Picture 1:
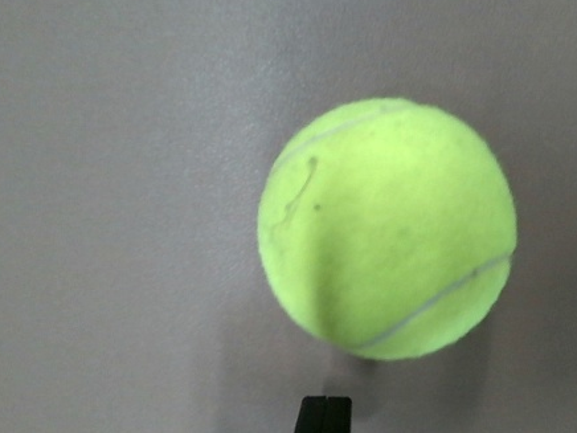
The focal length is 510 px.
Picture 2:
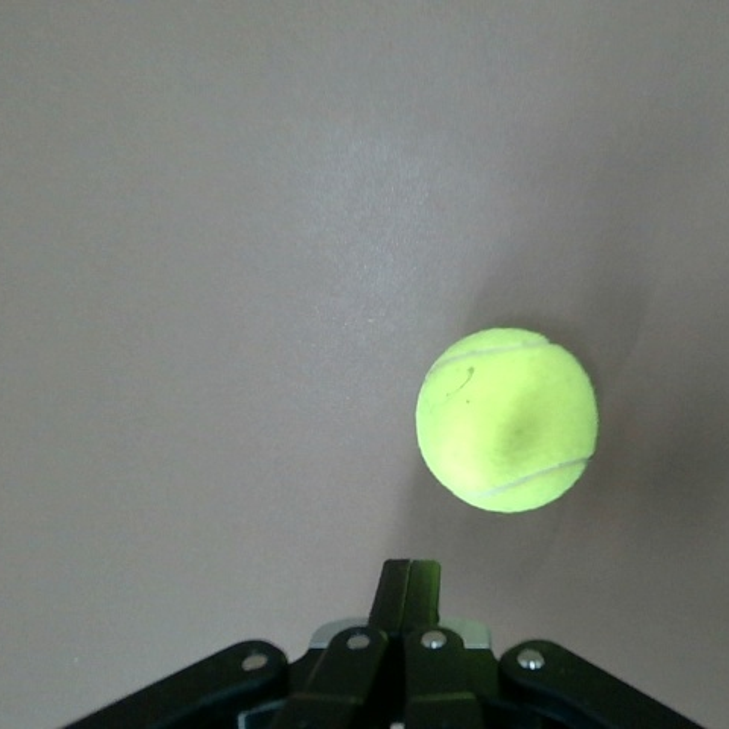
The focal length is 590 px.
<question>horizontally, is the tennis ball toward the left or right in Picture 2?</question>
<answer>right</answer>
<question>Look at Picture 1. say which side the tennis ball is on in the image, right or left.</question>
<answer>right</answer>
